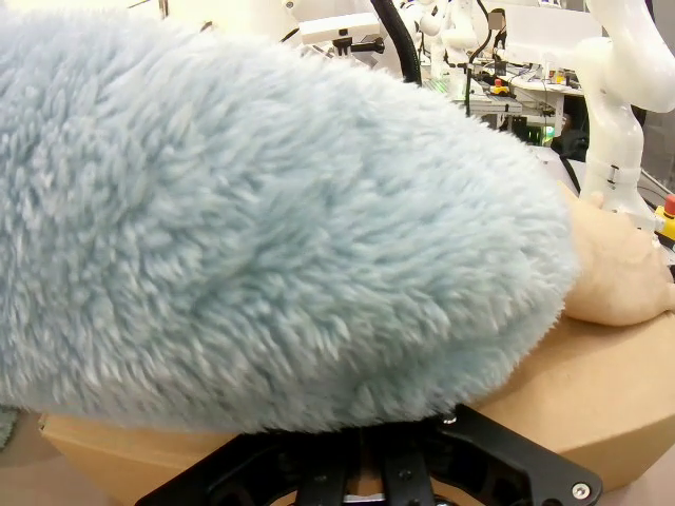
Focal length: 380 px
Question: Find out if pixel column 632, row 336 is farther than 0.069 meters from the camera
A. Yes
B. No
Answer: A

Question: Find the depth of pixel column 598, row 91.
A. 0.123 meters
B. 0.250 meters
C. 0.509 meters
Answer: C

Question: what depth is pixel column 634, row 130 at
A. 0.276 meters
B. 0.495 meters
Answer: B

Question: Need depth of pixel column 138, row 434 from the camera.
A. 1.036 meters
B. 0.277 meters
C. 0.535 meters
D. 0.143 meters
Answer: D

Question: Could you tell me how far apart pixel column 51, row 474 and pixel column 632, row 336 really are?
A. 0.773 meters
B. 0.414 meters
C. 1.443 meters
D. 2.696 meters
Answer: B

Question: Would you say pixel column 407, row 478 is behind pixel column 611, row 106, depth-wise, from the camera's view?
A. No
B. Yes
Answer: A

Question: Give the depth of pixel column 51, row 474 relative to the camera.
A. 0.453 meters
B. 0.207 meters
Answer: B

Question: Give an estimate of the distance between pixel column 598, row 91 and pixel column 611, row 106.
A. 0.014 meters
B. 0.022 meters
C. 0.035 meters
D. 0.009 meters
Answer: C

